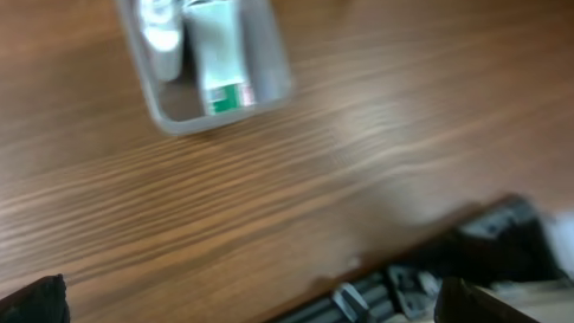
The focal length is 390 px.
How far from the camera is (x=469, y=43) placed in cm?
56.5

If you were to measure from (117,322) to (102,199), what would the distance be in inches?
4.93

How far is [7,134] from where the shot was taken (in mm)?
359

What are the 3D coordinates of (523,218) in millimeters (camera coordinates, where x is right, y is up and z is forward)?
(304, -73, 521)

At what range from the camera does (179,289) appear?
0.396 meters

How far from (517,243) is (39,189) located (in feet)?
1.541

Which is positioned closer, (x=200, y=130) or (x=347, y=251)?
(x=200, y=130)

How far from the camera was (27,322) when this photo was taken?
0.075m

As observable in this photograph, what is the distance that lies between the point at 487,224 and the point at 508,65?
0.244 m

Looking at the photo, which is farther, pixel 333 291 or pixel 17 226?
pixel 333 291

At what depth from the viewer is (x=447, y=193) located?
20.53 inches

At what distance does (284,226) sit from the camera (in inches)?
17.44

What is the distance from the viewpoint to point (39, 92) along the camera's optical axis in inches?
14.71

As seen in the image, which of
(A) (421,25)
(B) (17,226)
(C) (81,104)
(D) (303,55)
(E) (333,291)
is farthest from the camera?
(A) (421,25)

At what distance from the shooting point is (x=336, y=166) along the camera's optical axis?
0.473 meters

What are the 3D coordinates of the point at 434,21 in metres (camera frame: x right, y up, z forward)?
(0.204, 0.194, 0.550)

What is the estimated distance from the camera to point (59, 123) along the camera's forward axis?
1.235 ft

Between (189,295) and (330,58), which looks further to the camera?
(330,58)

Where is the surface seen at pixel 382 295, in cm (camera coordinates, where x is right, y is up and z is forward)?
(10.9, -15.4, 45.3)

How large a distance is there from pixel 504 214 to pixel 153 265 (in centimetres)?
43.8

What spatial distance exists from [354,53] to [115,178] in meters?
0.328

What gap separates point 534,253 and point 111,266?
404mm

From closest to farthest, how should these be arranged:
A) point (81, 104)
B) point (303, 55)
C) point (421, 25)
point (81, 104)
point (303, 55)
point (421, 25)
